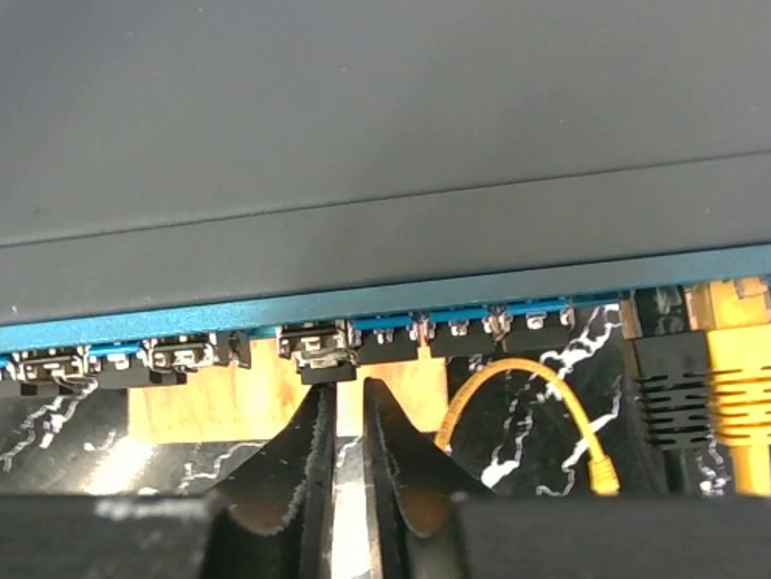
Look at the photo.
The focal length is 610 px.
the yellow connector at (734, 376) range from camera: 11 centimetres
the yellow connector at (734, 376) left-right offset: right: 7 centimetres
